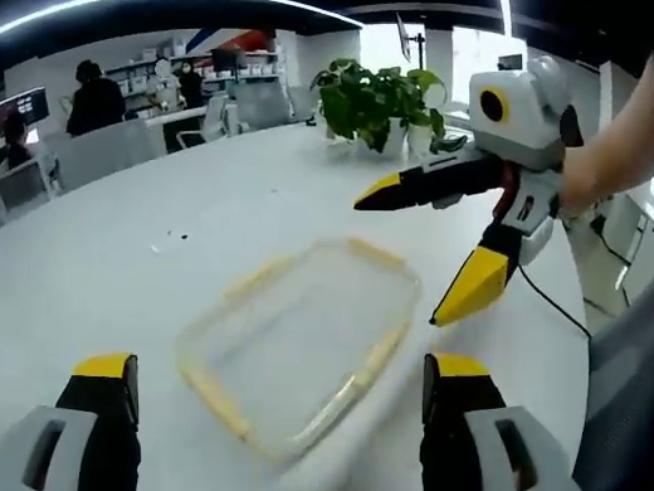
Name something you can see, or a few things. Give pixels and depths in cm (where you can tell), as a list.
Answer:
- clear container (301, 343)
- potted plant (377, 106): 60.1 cm
- white tabletop (87, 267): 28.4 cm

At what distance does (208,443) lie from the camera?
14.3cm

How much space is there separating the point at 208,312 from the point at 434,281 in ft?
0.872

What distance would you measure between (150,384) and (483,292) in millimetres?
260

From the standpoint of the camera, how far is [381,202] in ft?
0.778

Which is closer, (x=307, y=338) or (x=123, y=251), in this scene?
(x=307, y=338)

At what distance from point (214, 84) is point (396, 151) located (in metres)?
4.285

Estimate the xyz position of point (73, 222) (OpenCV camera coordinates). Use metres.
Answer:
(-0.568, -0.045, 0.396)

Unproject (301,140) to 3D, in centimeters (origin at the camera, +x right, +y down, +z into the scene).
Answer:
(-8.8, -38.1, 91.4)

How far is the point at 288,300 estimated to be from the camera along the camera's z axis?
0.919ft

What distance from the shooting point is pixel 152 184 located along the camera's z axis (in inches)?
22.08

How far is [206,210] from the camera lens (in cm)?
44.0

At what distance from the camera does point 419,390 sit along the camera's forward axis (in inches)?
7.68

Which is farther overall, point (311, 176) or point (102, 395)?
point (311, 176)

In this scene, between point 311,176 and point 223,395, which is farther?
point 311,176

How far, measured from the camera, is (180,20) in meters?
3.016

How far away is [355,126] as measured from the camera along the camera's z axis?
0.675m

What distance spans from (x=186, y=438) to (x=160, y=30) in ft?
18.859
